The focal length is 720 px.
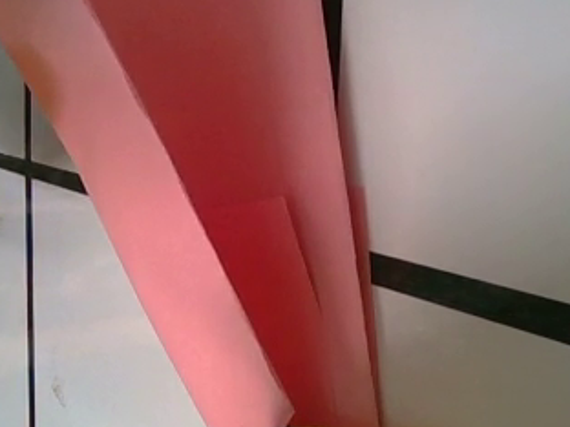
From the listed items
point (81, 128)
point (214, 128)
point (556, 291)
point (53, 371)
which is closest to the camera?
point (556, 291)

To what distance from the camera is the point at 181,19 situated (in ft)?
0.303

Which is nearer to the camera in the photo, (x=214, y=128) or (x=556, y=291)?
(x=556, y=291)

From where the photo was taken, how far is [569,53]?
6.9 centimetres

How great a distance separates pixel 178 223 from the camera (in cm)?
9.8

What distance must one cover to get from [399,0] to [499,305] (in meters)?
0.036

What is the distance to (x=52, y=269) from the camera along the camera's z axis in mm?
165

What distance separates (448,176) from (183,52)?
0.037m

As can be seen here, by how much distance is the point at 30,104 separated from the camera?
16.6 cm

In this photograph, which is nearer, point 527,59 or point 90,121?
point 527,59

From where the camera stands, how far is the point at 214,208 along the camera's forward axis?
92 millimetres

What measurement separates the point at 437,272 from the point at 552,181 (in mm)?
18

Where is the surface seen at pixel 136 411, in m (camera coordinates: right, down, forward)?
(-0.029, 0.038, 0.139)

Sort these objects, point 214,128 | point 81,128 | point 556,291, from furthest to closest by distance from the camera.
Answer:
point 81,128, point 214,128, point 556,291

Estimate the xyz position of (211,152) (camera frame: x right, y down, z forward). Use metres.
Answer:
(-0.009, -0.008, 0.092)

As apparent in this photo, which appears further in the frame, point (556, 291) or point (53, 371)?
point (53, 371)

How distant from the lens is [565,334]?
0.235ft

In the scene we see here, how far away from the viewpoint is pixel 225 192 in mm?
92

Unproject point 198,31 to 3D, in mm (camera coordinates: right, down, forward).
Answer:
(-11, -23, 92)

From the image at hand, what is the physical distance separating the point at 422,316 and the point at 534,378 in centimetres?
1.5

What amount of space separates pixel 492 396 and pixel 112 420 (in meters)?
0.092

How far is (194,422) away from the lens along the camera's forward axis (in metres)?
0.124

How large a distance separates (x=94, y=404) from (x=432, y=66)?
109 millimetres
